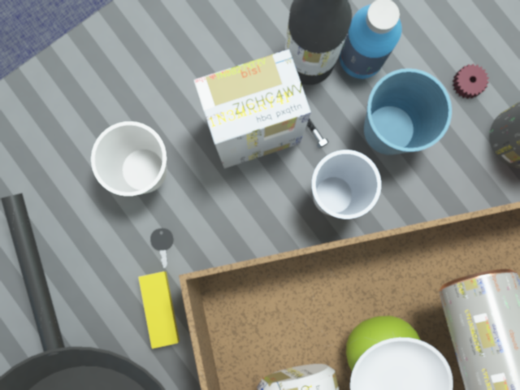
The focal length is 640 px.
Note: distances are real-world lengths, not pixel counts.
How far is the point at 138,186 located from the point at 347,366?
31.0 cm

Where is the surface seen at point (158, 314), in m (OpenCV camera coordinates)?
(-0.112, 0.131, 0.700)

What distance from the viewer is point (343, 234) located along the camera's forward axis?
0.73 m

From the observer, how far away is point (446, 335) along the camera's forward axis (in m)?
0.71

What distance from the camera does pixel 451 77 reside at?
0.74 m

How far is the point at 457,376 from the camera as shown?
2.322 ft

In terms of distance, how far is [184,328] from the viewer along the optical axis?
2.347ft

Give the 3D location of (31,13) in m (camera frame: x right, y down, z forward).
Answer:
(-0.534, -0.424, 1.490)

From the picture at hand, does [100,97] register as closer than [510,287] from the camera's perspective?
No

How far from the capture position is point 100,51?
0.75 metres

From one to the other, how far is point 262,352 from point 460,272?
0.24 m

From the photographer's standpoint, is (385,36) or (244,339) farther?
(244,339)

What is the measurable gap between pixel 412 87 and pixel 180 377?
1.328 ft

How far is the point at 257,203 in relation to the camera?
2.393ft

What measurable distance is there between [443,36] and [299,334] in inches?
15.08

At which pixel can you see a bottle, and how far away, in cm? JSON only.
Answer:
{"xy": [370, 39], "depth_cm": 63.9}

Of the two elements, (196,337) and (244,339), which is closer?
(196,337)

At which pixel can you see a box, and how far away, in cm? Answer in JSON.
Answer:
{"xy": [254, 108], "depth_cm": 57.8}

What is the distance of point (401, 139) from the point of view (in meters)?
0.73
